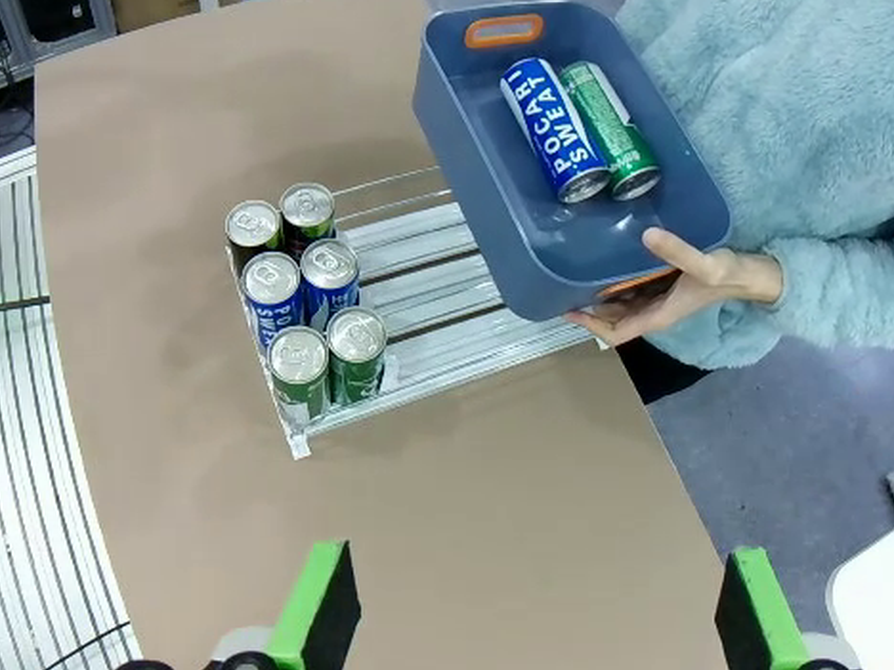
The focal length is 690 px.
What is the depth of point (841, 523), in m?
1.818
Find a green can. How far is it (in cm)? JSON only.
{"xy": [631, 161], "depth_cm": 57.3}
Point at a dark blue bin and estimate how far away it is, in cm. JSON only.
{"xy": [572, 256], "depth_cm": 58.5}
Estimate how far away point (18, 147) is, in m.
1.573
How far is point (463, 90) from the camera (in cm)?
61.1
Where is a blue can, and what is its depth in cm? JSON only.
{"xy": [568, 153], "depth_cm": 56.2}
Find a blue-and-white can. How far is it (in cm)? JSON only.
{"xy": [329, 262], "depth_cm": 58.9}
